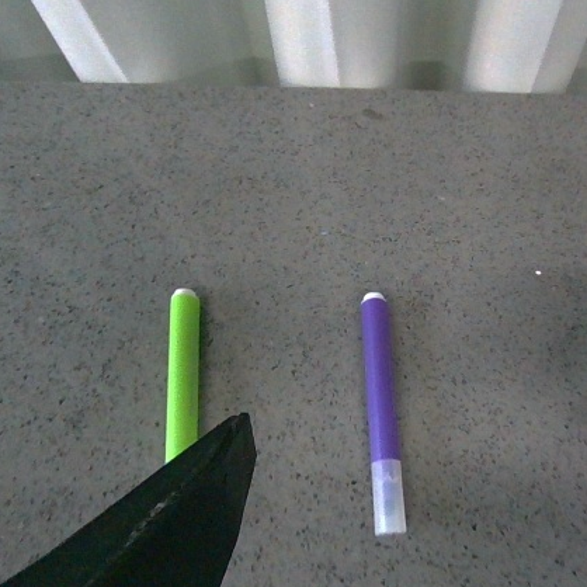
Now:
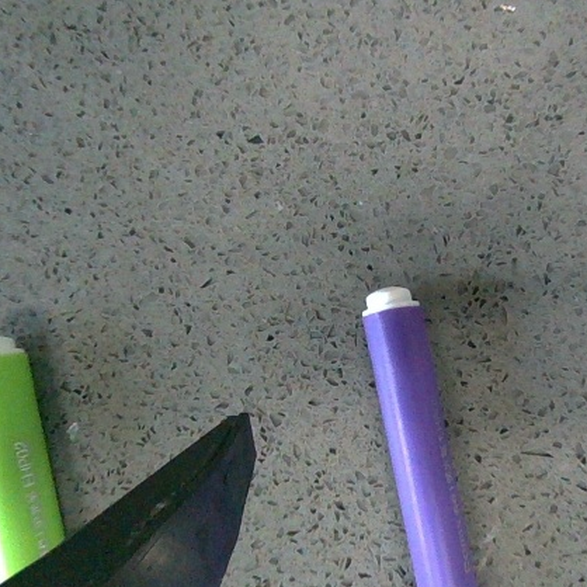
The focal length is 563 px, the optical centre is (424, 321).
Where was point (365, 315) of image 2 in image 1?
[361, 305]
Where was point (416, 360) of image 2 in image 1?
[382, 323]
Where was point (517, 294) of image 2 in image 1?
[431, 308]
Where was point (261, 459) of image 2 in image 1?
[301, 365]
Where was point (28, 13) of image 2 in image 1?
[230, 170]
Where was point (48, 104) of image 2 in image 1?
[230, 205]
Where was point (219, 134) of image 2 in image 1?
[306, 227]
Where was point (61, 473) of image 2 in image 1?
[199, 360]
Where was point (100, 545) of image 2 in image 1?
on the gripper
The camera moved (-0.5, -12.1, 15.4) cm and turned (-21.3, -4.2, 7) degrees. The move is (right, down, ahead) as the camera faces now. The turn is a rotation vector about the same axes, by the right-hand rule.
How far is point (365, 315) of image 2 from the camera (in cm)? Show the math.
Match in image 1: (361, 305)
Lens distortion: small
Corrected for the turn = (361, 305) rotated by (21.3, 4.2, -7) degrees = (384, 90)
Parallax in y = 90 - 315 = -225 px
Pixels from centre = 90 - 321 = -231 px
Depth = (focal length × move down - pixels from centre × move ahead) / parallax = (563 × (-12.1) - (-231) × 15.4) / (-225) = (-6812.3 - (-3557.4)) / (-225) = -3254.9 / (-225) = 14.5 cm
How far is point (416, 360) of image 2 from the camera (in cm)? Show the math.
Match in image 1: (382, 323)
Lens distortion: small
Corrected for the turn = (382, 323) rotated by (21.3, 4.2, -7) degrees = (409, 108)
Parallax in y = 108 - 360 = -252 px
Pixels from centre = 108 - 321 = -213 px
Depth = (focal length × move down - pixels from centre × move ahead) / parallax = (563 × (-12.1) - (-213) × 15.4) / (-252) = (-6812.3 - (-3280.2)) / (-252) = -3532.1 / (-252) = 14.0 cm
